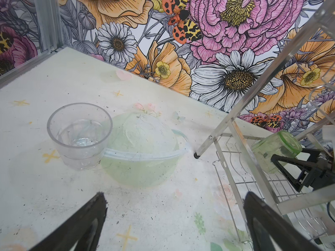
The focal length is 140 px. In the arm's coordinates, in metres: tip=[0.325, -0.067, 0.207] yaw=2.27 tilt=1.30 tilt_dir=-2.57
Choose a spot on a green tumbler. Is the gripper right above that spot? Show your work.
Green tumbler: pixel (276, 149)
Going straight down, the gripper lands at: (124, 246)
Error right in the picture ≈ 0.304 m
Error up in the picture ≈ 0.165 m
Picture right, in the arm's axes = (cos(yaw), sin(yaw)) = (cos(2.27), sin(2.27)) = (-0.644, 0.765)
Picture up, in the arm's axes = (-sin(yaw), cos(yaw)) = (-0.765, -0.644)
Move = error right * picture right + error up * picture up = 0.304 * (-0.644, 0.765) + 0.165 * (-0.765, -0.644) = (-0.322, 0.126) m
Target = tip + move = (0.325, -0.067) + (-0.322, 0.126) = (0.003, 0.059) m
Length of the move = sqrt((-0.322)^2 + 0.126^2) = 0.346 m
Lined up (within 0.02 m)? 0.346 >= 0.02, so no
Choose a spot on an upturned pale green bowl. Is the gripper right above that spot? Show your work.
Upturned pale green bowl: pixel (140, 156)
Going straight down, the gripper lands at: (124, 246)
Error right in the picture ≈ 0.000 m
Error up in the picture ≈ 0.146 m
Picture right, in the arm's axes = (cos(yaw), sin(yaw)) = (cos(2.27), sin(2.27)) = (-0.644, 0.765)
Picture up, in the arm's axes = (-sin(yaw), cos(yaw)) = (-0.765, -0.644)
Move = error right * picture right + error up * picture up = 0.000 * (-0.644, 0.765) + 0.146 * (-0.765, -0.644) = (-0.112, -0.094) m
Target = tip + move = (0.325, -0.067) + (-0.112, -0.094) = (0.213, -0.161) m
Length of the move = sqrt((-0.112)^2 + (-0.094)^2) = 0.146 m
Lined up (within 0.02 m)? 0.146 >= 0.02, so no
